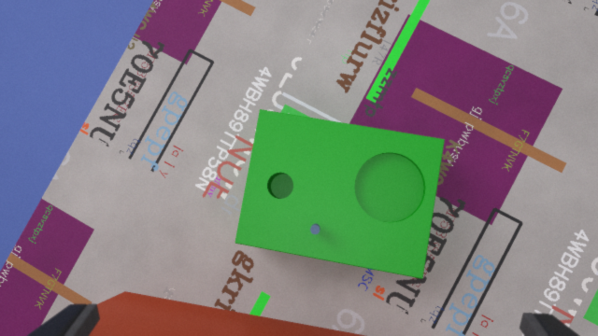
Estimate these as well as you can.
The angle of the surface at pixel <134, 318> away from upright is 0 deg.
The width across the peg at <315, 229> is 0.5 centimeters.
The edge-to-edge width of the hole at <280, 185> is 1.5 centimeters.
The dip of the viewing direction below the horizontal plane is 84 deg.
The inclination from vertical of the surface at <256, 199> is 90 deg.
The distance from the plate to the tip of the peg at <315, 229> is 1.2 centimeters.
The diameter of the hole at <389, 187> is 3.8 centimeters.
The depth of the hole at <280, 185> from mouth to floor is 1.6 centimeters.
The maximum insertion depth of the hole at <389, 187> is 0.4 centimeters.
